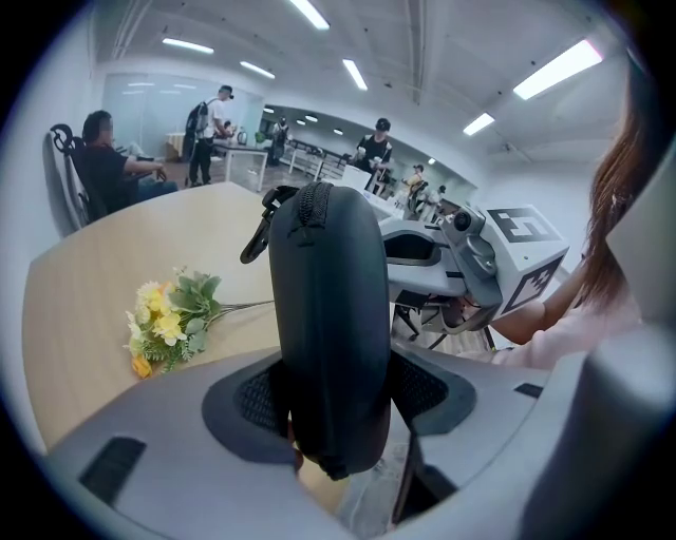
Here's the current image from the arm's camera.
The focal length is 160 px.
Question: Ranking the surface at x=385, y=203 and the black case at x=330, y=306 by distance from the camera, which comes out farther?
Answer: the surface at x=385, y=203

Question: Can you measure the black case at x=330, y=306 to the surface at x=195, y=288 (centimeters)?
Answer: 25.5 centimeters

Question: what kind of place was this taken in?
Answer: A bright, open office or lab

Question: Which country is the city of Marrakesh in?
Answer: Morocco

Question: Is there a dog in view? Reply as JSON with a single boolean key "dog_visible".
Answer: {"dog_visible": false}

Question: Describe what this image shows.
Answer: A gripper holds a black zippered case over a light wood table with a bunch of yellow flowers, while several people stand or sit in the bright room behind.

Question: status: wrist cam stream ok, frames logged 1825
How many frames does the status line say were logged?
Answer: 1825 frames

